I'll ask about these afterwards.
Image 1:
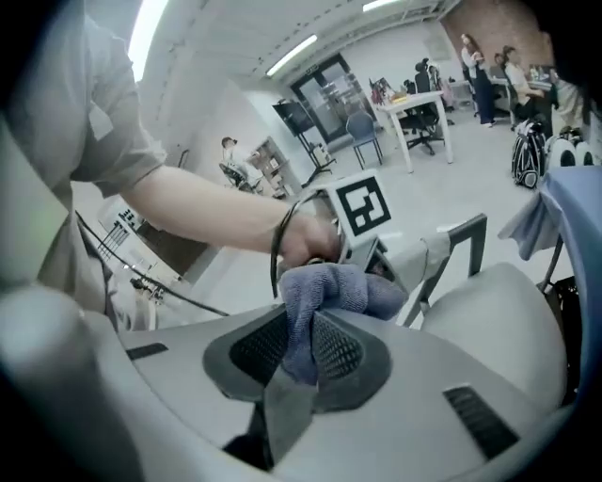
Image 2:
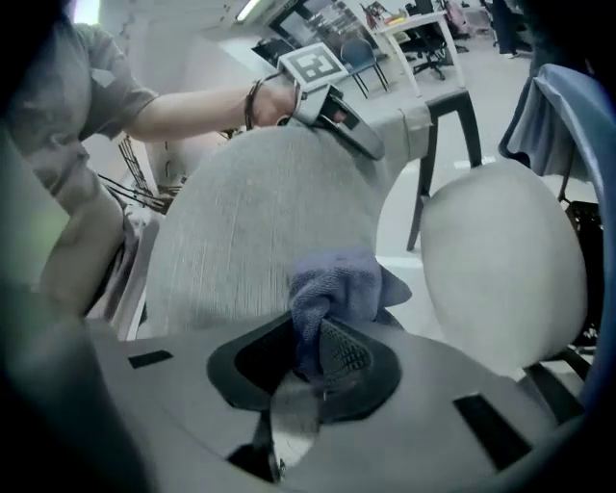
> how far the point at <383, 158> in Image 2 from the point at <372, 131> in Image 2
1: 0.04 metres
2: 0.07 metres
2
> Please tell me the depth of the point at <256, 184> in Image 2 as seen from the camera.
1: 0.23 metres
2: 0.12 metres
2
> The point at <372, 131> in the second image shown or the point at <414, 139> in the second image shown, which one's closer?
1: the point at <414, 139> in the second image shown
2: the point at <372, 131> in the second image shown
2
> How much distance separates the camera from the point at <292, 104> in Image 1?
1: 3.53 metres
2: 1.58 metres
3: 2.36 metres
3
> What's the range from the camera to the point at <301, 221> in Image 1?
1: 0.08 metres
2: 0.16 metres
2
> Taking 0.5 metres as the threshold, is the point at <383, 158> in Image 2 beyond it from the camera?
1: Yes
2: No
2
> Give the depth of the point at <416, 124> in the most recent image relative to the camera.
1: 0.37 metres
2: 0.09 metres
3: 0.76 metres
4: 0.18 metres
4
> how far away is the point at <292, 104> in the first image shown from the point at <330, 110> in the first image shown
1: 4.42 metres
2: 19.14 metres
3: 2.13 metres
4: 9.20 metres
3
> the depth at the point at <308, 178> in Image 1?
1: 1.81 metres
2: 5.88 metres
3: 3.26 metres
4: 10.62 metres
3
